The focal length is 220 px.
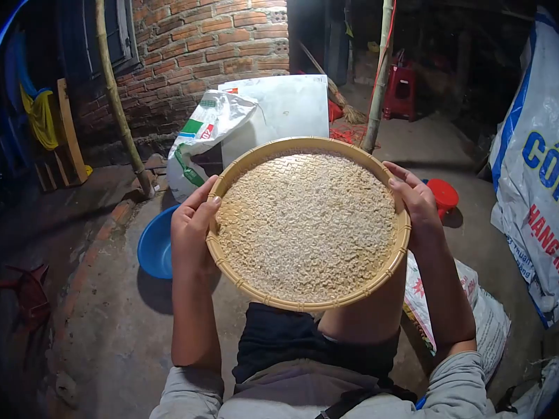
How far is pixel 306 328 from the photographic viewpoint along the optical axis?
0.426m

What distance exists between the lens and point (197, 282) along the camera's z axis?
0.246m

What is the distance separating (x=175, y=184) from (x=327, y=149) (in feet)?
3.060

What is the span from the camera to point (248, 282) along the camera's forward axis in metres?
0.228

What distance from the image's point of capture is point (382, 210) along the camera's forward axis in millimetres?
270

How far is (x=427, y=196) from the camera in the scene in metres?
0.239

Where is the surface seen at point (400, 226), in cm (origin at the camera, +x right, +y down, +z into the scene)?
(15.8, 2.2, 25.0)

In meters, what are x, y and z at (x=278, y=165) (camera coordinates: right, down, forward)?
(-0.002, -0.068, 0.334)

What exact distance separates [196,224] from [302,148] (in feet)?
0.703

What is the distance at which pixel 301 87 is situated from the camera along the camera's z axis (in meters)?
1.042

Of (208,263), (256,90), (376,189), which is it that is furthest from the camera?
(256,90)

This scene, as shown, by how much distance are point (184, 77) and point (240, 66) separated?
0.373 m

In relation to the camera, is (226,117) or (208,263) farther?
(226,117)

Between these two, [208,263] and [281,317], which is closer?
[208,263]

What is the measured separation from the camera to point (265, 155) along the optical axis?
35.2 centimetres

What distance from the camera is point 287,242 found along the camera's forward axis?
25.4cm

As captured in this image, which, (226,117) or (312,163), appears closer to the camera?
(312,163)

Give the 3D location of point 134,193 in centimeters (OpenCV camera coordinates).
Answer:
(-92.2, -10.2, 114.6)

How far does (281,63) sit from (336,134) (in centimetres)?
69.4

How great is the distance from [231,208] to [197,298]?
0.432 feet

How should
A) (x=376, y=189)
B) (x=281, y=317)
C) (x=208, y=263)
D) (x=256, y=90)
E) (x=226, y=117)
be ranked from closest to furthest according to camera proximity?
(x=208, y=263)
(x=376, y=189)
(x=281, y=317)
(x=226, y=117)
(x=256, y=90)

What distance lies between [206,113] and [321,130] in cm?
62.9

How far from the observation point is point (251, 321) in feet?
1.534
